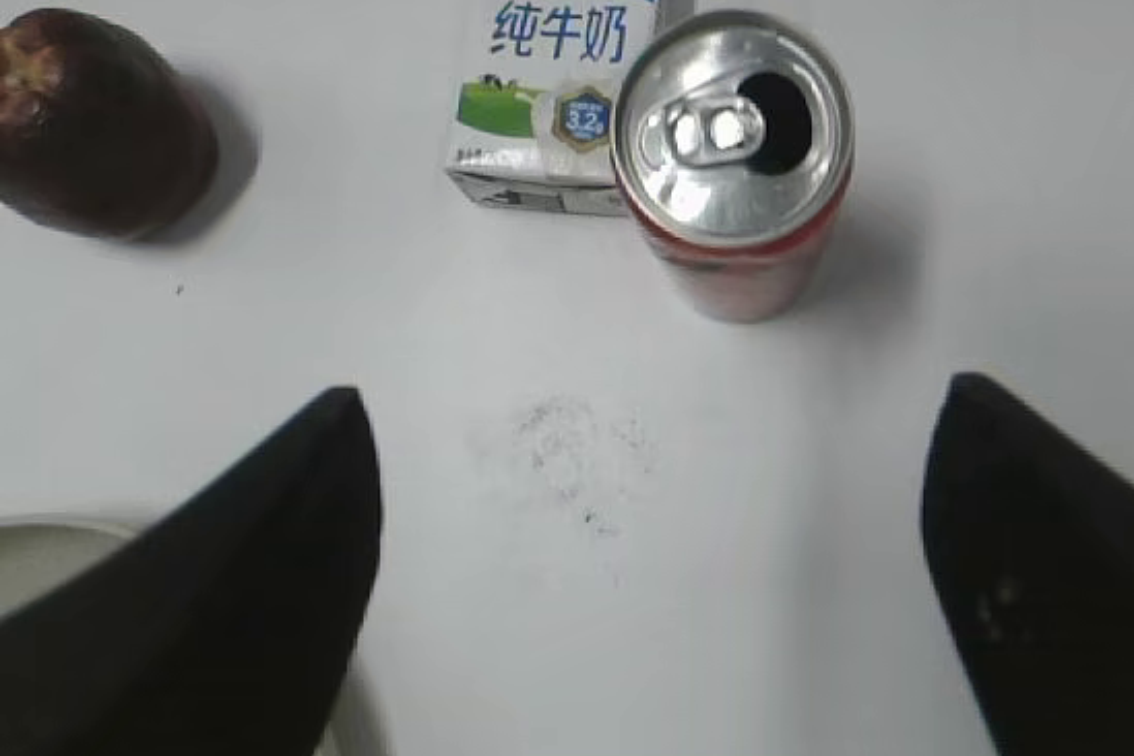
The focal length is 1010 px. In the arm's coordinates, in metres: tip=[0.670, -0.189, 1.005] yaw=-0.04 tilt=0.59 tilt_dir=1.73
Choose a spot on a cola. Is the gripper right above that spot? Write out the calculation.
Cola: pixel (738, 147)
Where the gripper would land: (734, 428)
Offset right in the picture ≈ 0.008 m
Offset up in the picture ≈ 0.062 m
Picture right, in the arm's axes = (cos(yaw), sin(yaw)) = (cos(-0.04), sin(-0.04)) = (0.999, -0.040)
Picture up, in the arm's axes = (-sin(yaw), cos(yaw)) = (0.040, 0.999)
Move = offset right · picture right + offset up · picture up = 0.008 · (0.999, -0.040) + 0.062 · (0.040, 0.999) = (0.010, 0.062) m
New position = tip + move = (0.670, -0.189) + (0.010, 0.062) = (0.680, -0.127) m
Distance to move = √(0.010² + 0.062²) = 0.063 m
Lined up (within 0.02 m)? 0.063 ≥ 0.02, so no
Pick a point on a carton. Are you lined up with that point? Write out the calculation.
Carton: pixel (558, 54)
Where the gripper would land: (734, 428)
Offset right in the picture ≈ -0.054 m
Offset up in the picture ≈ 0.123 m
Picture right, in the arm's axes = (cos(yaw), sin(yaw)) = (cos(-0.04), sin(-0.04)) = (0.999, -0.040)
Picture up, in the arm's axes = (-sin(yaw), cos(yaw)) = (0.040, 0.999)
Move = offset right · picture right + offset up · picture up = -0.054 · (0.999, -0.040) + 0.123 · (0.040, 0.999) = (-0.049, 0.125) m
New position = tip + move = (0.670, -0.189) + (-0.049, 0.125) = (0.621, -0.064) m
Distance to move = √((-0.049)² + 0.125²) = 0.134 m
Lined up (within 0.02 m)? 0.134 ≥ 0.02, so no
